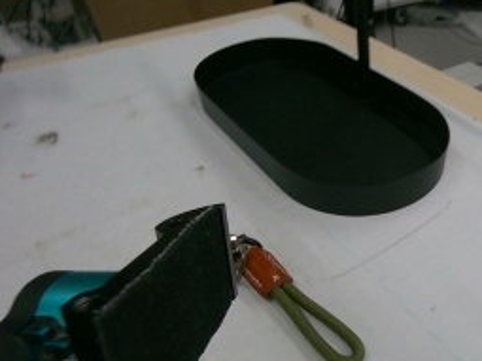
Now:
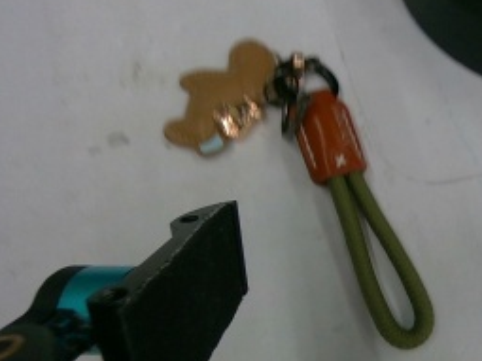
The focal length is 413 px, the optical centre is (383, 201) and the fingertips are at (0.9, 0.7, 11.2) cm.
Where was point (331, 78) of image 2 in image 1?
[255, 242]
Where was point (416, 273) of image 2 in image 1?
[343, 323]
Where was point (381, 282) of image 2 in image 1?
[323, 336]
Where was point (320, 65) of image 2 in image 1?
[246, 237]
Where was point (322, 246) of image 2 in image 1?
[278, 334]
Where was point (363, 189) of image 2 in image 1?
[294, 289]
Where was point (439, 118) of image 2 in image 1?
[327, 243]
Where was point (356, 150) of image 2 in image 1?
[283, 271]
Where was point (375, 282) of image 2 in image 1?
[319, 337]
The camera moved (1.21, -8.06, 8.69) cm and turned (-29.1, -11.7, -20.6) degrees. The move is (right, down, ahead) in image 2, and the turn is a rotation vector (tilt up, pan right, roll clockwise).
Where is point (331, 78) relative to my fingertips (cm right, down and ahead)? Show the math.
Match in image 1: (255, 242)
Lens distortion: small
Corrected for the turn = (255, 242) rotated by (29.1, 11.7, 20.6) degrees = (368, -8)
Parallax in y = -8 − 78 = -86 px
Pixels from centre = -8 − 201 = -209 px
Depth = (focal length × move down − pixels from centre × move ahead) / parallax = (413 × (-8.06) − (-209) × 8.69) / (-86) = (-3328.78 − (-1816.21)) / (-86) = -1512.57 / (-86) = 17.6 cm
Right of the camera = (x − centre x) × depth / focal length = (331 − 383) × 17.6 / 413 = -2.2 cm
Down from the camera = (y − centre y) × depth / focal length = (78 − 201) × 17.6 / 413 = -5.2 cm
Offset = (right, down, depth) − fingertips = (-2.2, -5.2, 17.6) − (0.9, 0.7, 11.2) = (-3.1, -5.9, 6.4) cm
Is that point where the fingertips would close? no
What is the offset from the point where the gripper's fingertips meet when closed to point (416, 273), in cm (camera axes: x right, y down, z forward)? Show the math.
Match in image 1: (343, 323)
Lens distortion: small
Corrected for the turn = (343, 323) rotated by (29.1, 11.7, 20.6) degrees = (426, 106)
Parallax in y = 106 − 273 = -167 px
Pixels from centre = 106 − 201 = -95 px
Depth = (focal length × move down − pixels from centre × move ahead) / parallax = (413 × (-8.06) − (-95) × 8.69) / (-167) = (-3328.78 − (-825.55)) / (-167) = -2503.23 / (-167) = 15.0 cm
Right of the camera = (x − centre x) × depth / focal length = (416 − 383) × 15.0 / 413 = 1.2 cm
Down from the camera = (y − centre y) × depth / focal length = (273 − 201) × 15.0 / 413 = 2.6 cm
Offset = (right, down, depth) − fingertips = (1.2, 2.6, 15.0) − (0.9, 0.7, 11.2) = (0.3, 1.9, 3.8) cm
Is that point where the fingertips would close? no
